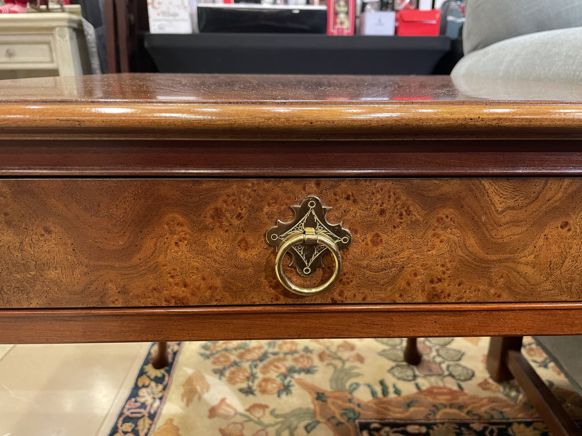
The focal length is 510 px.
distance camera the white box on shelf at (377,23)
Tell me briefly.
Looks like 2.45 m.
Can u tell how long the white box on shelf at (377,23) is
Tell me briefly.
Best guess, 0.17 m.
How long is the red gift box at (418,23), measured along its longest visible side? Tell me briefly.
Probably 0.21 m.
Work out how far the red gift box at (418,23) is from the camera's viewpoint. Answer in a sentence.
The camera is 2.44 m from the red gift box at (418,23).
